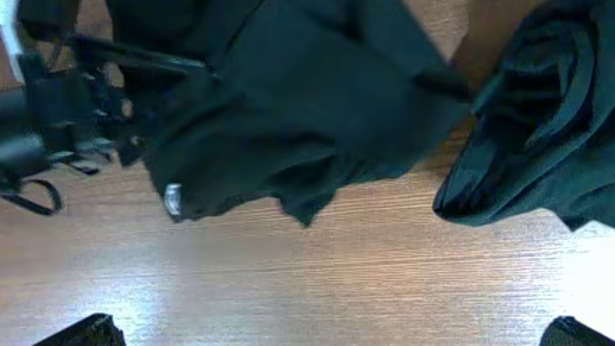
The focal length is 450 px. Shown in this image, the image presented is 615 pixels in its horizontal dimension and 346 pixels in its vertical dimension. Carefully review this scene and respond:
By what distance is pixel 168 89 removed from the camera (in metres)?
0.289

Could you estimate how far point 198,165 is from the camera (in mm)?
329

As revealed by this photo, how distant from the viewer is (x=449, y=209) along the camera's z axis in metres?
0.291

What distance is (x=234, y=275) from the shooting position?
0.404 metres

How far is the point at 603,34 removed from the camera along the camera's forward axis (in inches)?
8.92

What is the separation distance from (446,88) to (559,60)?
0.287 feet

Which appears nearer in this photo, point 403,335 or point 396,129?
point 396,129

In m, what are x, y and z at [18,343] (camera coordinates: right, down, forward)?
(-0.312, 0.185, 0.502)

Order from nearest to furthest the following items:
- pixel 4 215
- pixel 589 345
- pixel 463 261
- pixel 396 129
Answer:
pixel 589 345
pixel 396 129
pixel 463 261
pixel 4 215

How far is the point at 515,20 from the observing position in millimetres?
298

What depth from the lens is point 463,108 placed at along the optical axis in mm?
307

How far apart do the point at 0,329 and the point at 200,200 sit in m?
0.343

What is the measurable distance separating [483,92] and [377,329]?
21.0cm

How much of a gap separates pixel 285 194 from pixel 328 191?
32 mm

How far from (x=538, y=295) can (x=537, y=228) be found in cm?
5.2

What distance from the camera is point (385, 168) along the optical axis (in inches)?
12.80

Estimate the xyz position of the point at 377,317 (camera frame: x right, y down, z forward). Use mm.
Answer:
(58, 119, 371)

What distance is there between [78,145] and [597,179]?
30.0cm

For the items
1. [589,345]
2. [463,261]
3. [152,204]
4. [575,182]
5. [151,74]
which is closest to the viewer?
[589,345]

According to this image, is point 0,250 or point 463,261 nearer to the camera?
point 463,261

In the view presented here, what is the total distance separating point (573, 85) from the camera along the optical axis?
22.8 centimetres

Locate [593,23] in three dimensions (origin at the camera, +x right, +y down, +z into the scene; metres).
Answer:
(0.152, -0.080, 0.231)

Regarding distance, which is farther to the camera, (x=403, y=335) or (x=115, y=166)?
(x=115, y=166)
